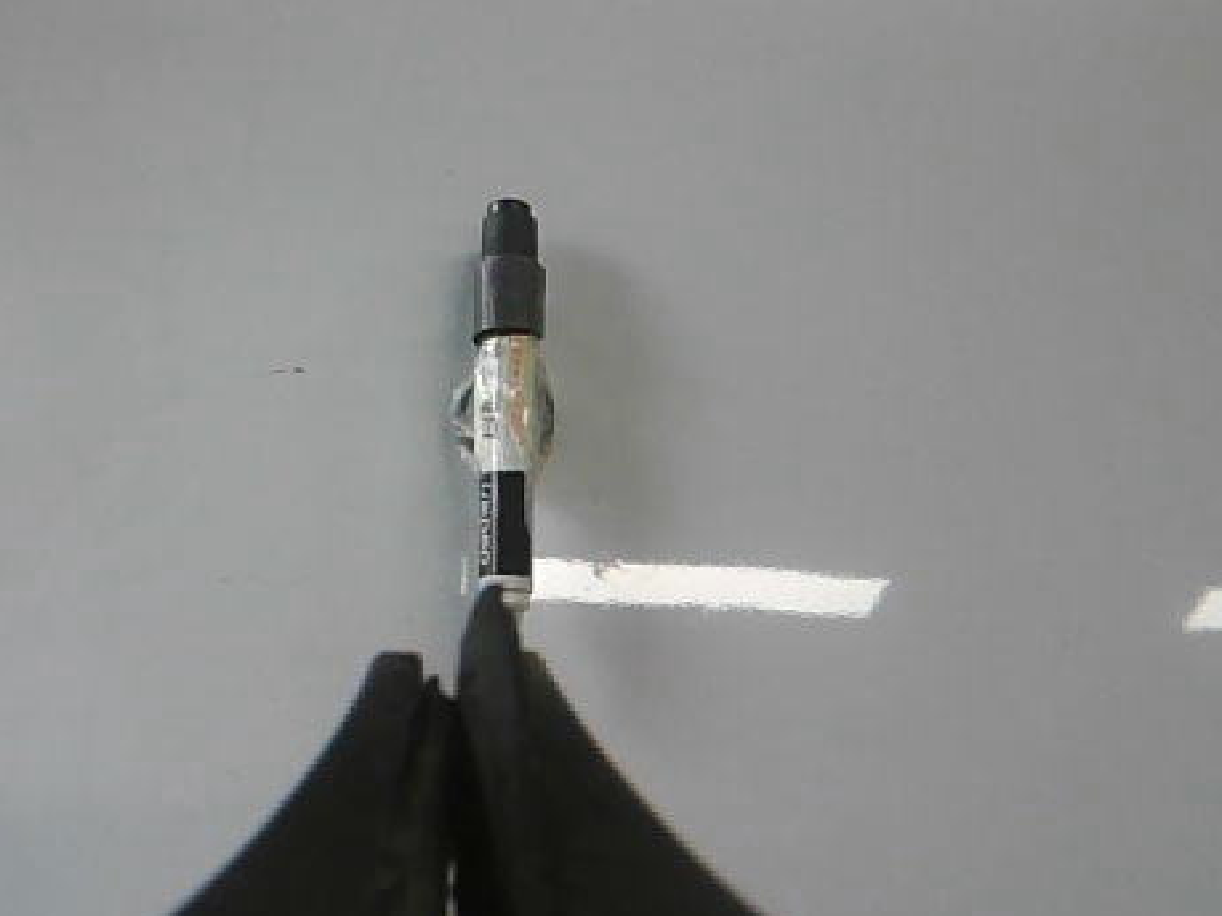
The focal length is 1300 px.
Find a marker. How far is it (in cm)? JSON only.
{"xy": [504, 414], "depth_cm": 36.8}
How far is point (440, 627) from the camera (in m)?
0.368
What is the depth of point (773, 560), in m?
0.378
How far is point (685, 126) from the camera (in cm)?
40.0
